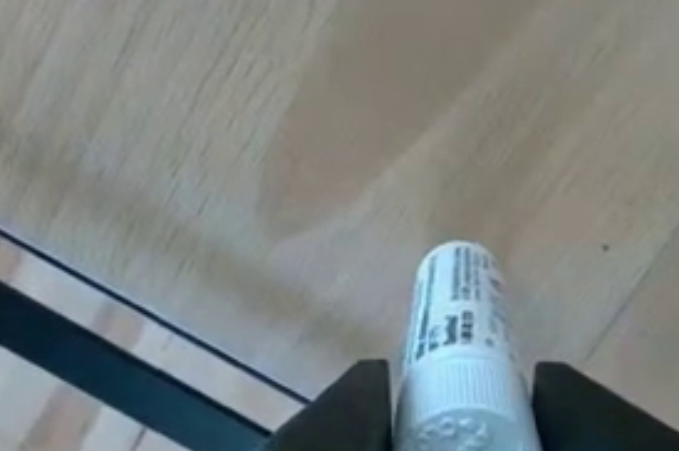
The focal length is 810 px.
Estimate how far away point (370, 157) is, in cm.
16.1
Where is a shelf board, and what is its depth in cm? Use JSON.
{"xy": [177, 33], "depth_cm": 15.7}
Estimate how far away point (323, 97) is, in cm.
15.8
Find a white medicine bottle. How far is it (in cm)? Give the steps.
Location: (459, 343)
Opposite edges: (395, 391), (528, 395)
Apparent size = sqrt((528 - 395)^2 + (395 - 391)^2) = 133 px
True size ≈ 1.6 cm
Depth = focal length * true size / apparent size = 810 * 1.6 / 133 = 9.7 cm
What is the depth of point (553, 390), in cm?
9.6
